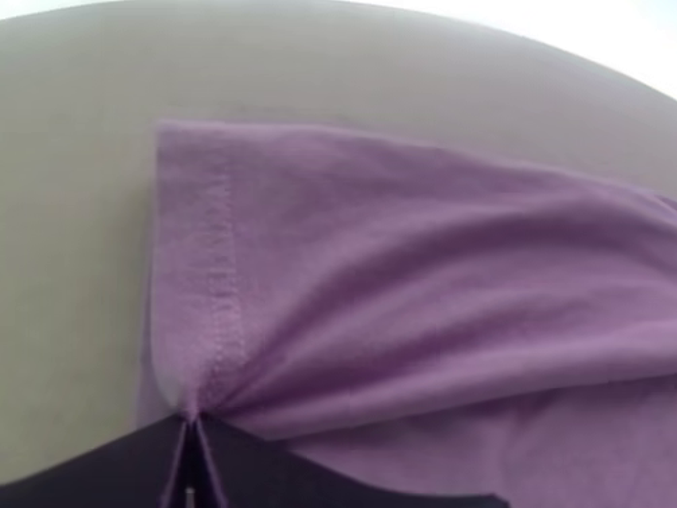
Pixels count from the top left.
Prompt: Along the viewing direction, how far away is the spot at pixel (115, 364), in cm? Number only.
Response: 12.0

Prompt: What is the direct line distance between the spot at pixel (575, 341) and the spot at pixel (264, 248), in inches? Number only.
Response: 4.6

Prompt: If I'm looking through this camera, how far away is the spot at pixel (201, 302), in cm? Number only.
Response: 13.0

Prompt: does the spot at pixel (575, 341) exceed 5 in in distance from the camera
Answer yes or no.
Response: Yes

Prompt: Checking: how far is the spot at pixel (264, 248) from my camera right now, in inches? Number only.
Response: 5.7

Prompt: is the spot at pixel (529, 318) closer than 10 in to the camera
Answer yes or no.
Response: Yes

